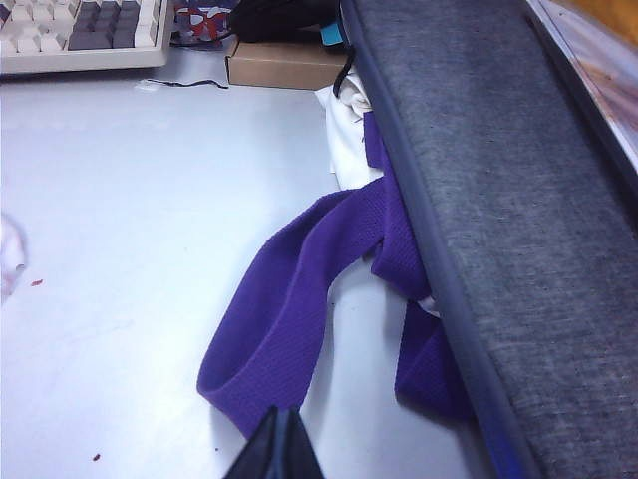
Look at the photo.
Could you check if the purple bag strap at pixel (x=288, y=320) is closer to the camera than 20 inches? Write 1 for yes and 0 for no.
1
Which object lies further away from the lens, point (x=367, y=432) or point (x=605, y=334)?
Point (x=367, y=432).
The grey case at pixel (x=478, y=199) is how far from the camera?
Around 8.2 inches.
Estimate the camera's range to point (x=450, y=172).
It's roughly 8.6 inches from the lens.
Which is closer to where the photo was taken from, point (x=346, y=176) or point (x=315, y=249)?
It looks like point (x=315, y=249) is nearer.
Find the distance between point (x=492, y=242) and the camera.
About 7.5 inches from the camera.
